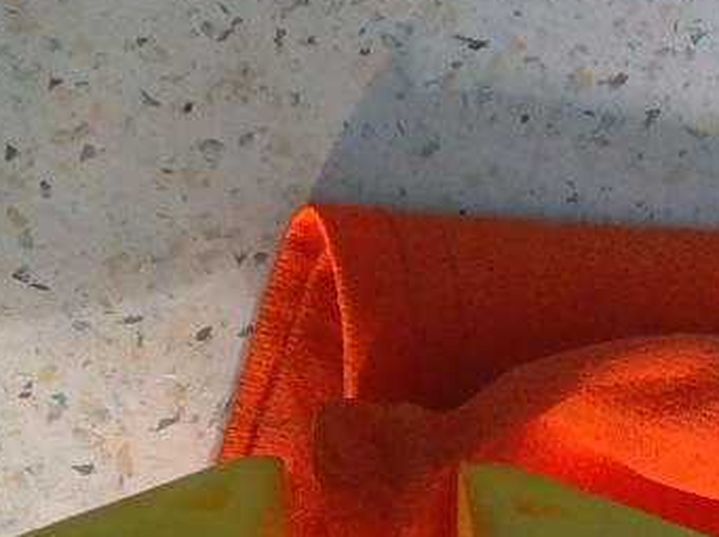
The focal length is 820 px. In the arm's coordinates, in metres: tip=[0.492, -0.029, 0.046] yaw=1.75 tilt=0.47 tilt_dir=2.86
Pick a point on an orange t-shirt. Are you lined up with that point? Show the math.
Orange t-shirt: pixel (696, 373)
Going straight down, the gripper lands at: (369, 504)
Gap right in the image ≈ 0.043 m
Gap up in the image ≈ 0.012 m
Image right, in the arm's axes = (cos(yaw), sin(yaw)) = (cos(1.75), sin(1.75)) = (-0.178, 0.984)
Image up, in the arm's axes = (-sin(yaw), cos(yaw)) = (-0.984, -0.178)
Move = gap right * image right + gap up * image up = 0.043 * (-0.178, 0.984) + 0.012 * (-0.984, -0.178) = (-0.019, 0.040) m
New position = tip + move = (0.492, -0.029) + (-0.019, 0.040) = (0.473, 0.011) m
Length of the move = sqrt((-0.019)^2 + 0.040^2) = 0.044 m
Lined up (within 0.02 m)? 0.044 >= 0.02, so no
